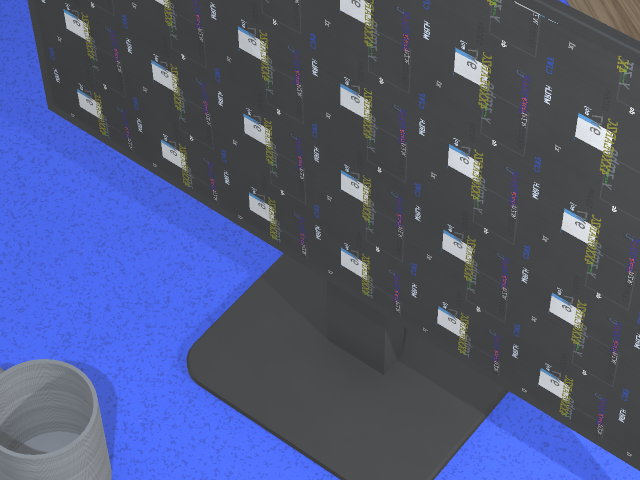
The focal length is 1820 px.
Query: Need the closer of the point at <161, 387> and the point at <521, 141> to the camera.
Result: Looks like the point at <521, 141>.
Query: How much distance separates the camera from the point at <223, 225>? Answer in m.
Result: It's 1.5 metres away.
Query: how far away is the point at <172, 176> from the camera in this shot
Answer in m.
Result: Roughly 1.4 metres.
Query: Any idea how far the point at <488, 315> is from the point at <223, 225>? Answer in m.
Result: About 0.3 metres.
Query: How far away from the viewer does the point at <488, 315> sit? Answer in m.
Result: That's 1.2 metres.
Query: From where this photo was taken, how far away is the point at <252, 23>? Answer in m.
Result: The camera is 1.2 metres from the point at <252, 23>.
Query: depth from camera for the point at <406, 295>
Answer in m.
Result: It's about 1.3 metres away.
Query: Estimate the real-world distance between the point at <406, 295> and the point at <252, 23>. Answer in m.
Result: They're about 0.2 metres apart.
